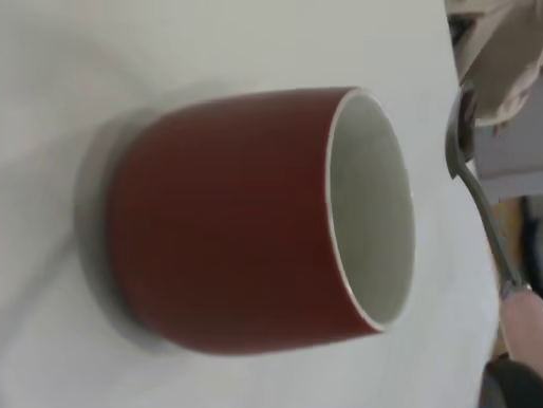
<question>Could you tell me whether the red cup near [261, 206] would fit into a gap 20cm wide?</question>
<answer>Yes</answer>
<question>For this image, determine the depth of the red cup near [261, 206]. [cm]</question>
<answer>18.8cm</answer>
